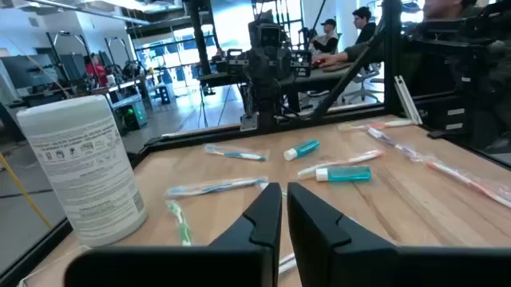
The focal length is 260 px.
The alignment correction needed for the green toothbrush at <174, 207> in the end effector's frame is 152 mm to the left and 192 mm down.
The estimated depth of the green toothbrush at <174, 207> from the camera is 436 mm.
